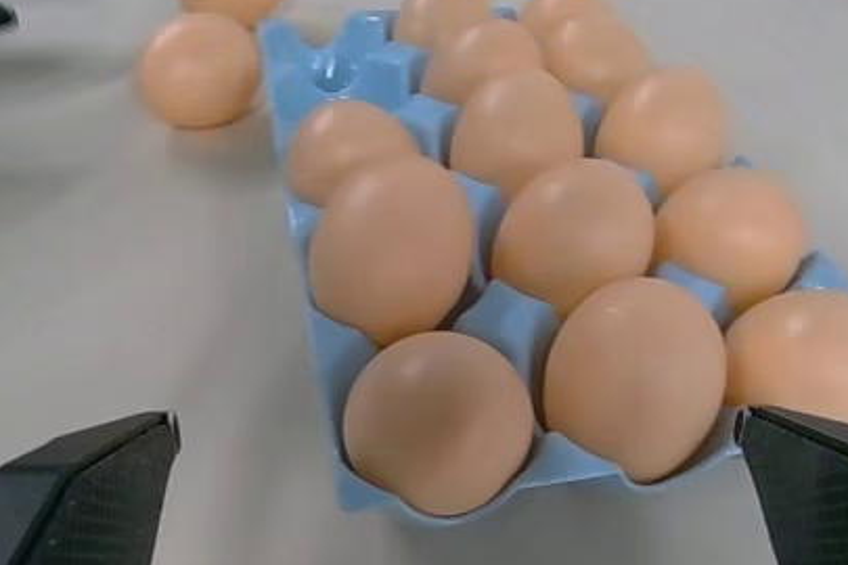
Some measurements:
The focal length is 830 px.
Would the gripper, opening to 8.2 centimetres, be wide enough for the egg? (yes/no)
yes
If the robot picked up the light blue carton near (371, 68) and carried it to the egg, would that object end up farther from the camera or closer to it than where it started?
closer
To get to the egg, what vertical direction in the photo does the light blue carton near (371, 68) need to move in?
down
